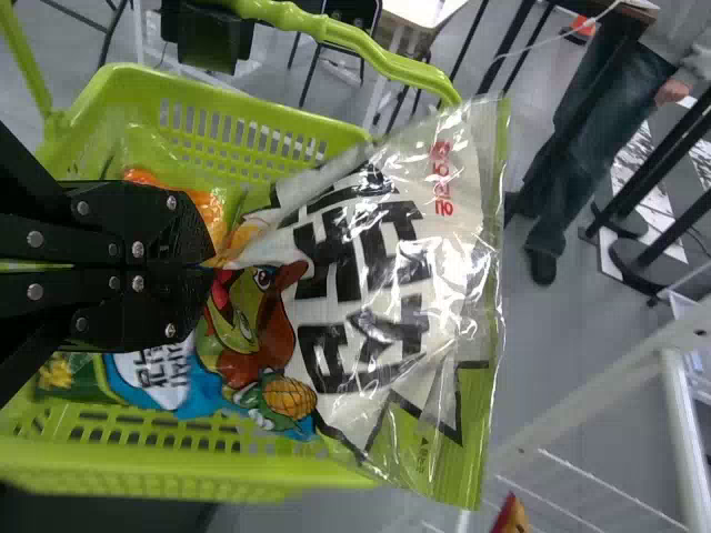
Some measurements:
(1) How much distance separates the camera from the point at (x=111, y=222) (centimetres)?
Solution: 12.1 centimetres
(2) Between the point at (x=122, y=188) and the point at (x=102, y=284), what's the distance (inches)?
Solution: 1.1 inches
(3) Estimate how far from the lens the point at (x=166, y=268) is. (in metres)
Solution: 0.141 metres
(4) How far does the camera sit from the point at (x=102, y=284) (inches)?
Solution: 4.6 inches
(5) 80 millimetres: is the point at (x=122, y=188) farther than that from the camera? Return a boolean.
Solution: True
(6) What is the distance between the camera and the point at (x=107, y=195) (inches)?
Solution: 4.7 inches
